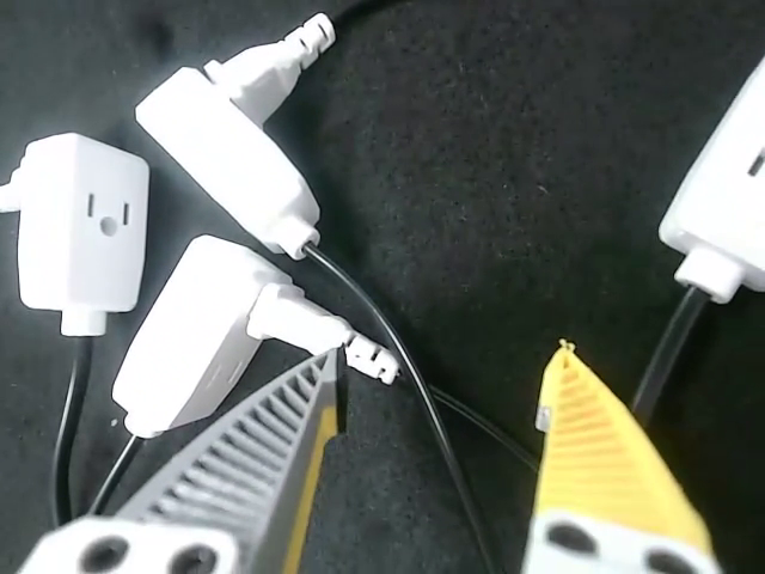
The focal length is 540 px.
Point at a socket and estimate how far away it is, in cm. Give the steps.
Position in the image: (83, 220)
Endpoints: (67, 335), (77, 134)
Apparent size = √((77 - 67)² + (335 - 134)²) = 201 px
Real size ≈ 5.6 cm
Depth = focal length · real size / apparent size = 540 · 5.6 / 201 = 15.0 cm
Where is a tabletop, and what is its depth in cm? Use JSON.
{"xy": [502, 144], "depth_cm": 14.4}
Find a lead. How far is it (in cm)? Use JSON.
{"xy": [424, 389], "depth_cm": 13.2}
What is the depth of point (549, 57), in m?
0.144
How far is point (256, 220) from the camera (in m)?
0.138
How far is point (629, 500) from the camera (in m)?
0.080
